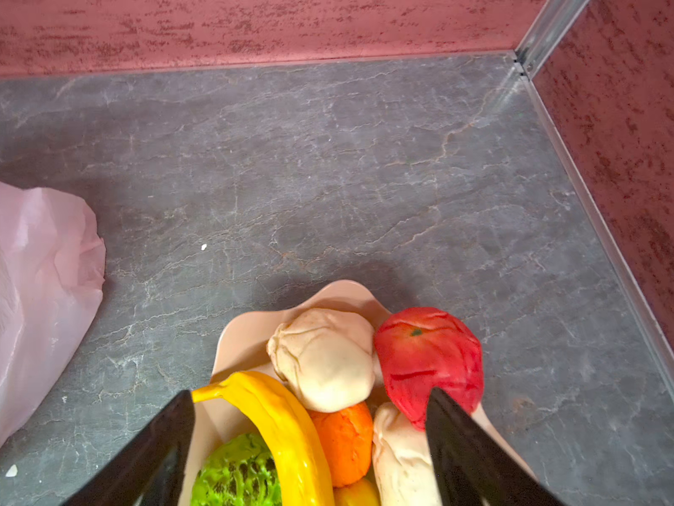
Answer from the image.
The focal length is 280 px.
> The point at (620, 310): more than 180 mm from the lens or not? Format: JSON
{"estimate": true}
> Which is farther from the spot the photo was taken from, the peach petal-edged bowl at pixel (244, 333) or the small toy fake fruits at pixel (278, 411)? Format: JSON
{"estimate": "peach petal-edged bowl"}
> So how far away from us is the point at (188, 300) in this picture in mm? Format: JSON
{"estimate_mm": 286}
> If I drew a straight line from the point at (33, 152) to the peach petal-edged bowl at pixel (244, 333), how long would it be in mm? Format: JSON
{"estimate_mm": 393}
